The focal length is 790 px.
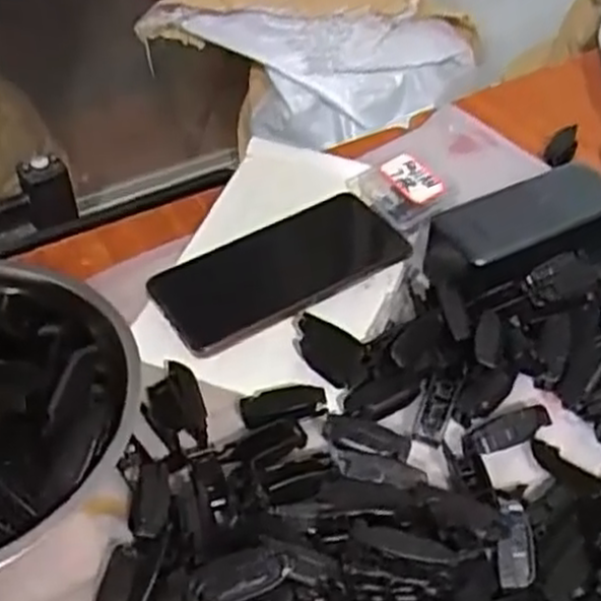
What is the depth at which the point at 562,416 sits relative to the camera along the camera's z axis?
46.5 cm

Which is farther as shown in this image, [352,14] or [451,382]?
[352,14]

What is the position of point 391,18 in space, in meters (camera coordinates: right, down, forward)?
(0.122, -0.379, 1.073)

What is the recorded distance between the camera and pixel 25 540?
345 mm

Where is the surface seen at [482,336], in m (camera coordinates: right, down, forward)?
(0.104, 0.021, 0.453)

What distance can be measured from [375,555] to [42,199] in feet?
3.28

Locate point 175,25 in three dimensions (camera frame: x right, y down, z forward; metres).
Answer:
(-0.184, -0.403, 1.163)

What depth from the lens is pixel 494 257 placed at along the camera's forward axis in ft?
1.62

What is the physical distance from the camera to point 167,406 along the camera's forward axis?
1.483 ft

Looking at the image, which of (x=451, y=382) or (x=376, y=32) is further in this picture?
(x=376, y=32)

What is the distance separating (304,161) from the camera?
0.58 m

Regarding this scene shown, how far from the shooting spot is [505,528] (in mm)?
381

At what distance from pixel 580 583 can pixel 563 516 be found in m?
0.04

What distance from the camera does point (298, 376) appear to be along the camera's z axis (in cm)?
46.9

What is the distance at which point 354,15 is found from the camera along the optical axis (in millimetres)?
1117

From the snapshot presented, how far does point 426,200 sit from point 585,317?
13.6 cm

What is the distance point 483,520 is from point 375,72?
2.871ft

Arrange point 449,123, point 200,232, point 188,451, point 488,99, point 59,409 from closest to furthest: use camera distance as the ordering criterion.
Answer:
1. point 59,409
2. point 188,451
3. point 200,232
4. point 449,123
5. point 488,99

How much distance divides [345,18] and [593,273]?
2.440ft

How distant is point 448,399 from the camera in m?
0.45

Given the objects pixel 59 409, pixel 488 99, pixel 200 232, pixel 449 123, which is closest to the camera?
pixel 59 409

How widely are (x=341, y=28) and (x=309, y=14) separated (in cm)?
5.1

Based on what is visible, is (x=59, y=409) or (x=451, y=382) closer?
(x=59, y=409)
